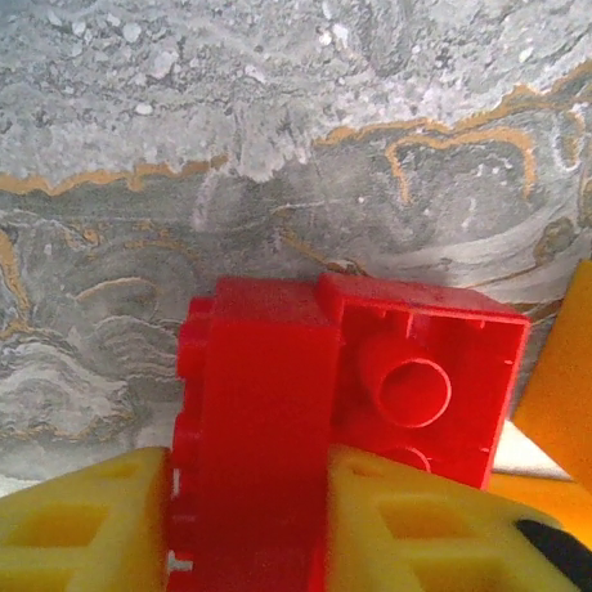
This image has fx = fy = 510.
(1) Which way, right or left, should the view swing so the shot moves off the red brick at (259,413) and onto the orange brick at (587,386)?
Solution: right
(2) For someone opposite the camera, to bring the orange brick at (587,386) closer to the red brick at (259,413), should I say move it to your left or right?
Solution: right
